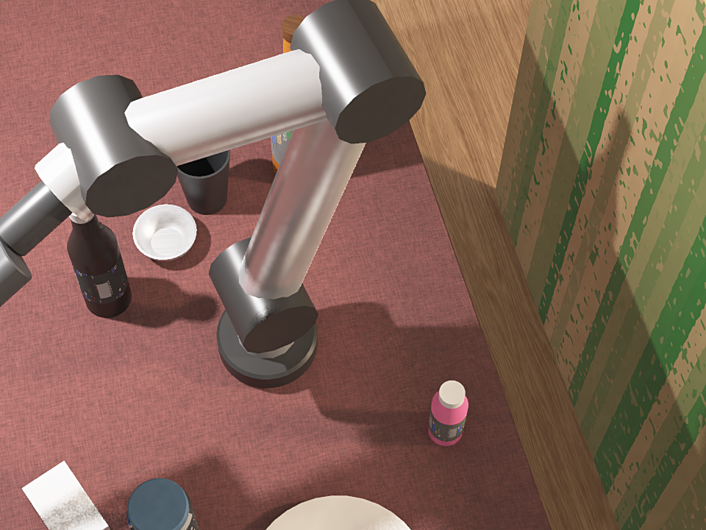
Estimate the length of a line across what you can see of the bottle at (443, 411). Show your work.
Real span ~ 4.1 cm
Opposite edges: (431, 409), (465, 416)
Span in pixels = sqrt((465 - 431)**2 + (416 - 409)**2) = 35 px
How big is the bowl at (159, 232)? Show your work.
Real span ~ 8.1 cm
Opposite edges: (133, 232), (195, 232)
Span in pixels = 195 - 133 = 62 px
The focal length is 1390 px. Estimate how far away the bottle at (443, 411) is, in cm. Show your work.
Distance from the camera = focal length * real span / span in pixels = 1390 * 4.1 / 35 = 162.8 cm
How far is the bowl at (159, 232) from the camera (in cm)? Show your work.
Distance from the camera = focal length * real span / span in pixels = 1390 * 8.1 / 62 = 181.6 cm
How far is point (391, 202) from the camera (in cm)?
186.3
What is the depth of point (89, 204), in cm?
134.7
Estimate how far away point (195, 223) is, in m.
1.808
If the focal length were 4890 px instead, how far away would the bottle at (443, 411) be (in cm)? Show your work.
Distance from the camera = focal length * real span / span in pixels = 4890 * 4.1 / 35 = 572.8 cm
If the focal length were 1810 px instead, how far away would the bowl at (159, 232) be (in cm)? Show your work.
Distance from the camera = focal length * real span / span in pixels = 1810 * 8.1 / 62 = 236.5 cm
